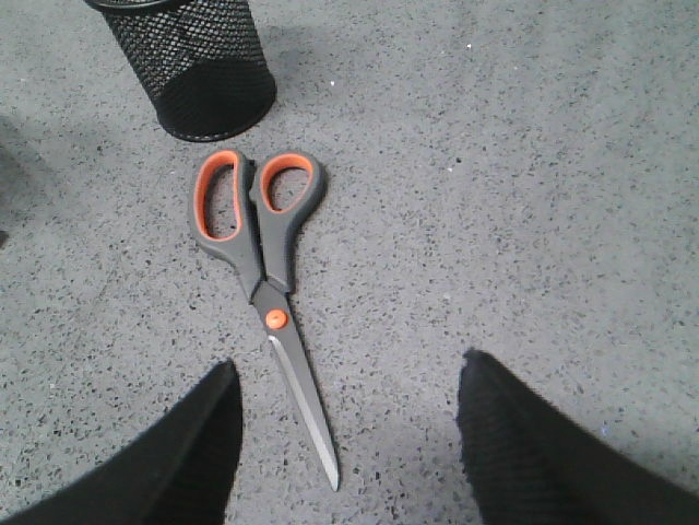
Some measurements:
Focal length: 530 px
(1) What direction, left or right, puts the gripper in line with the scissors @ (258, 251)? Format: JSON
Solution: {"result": "left"}
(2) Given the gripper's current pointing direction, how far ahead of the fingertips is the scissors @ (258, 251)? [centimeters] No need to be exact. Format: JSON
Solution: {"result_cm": 17}
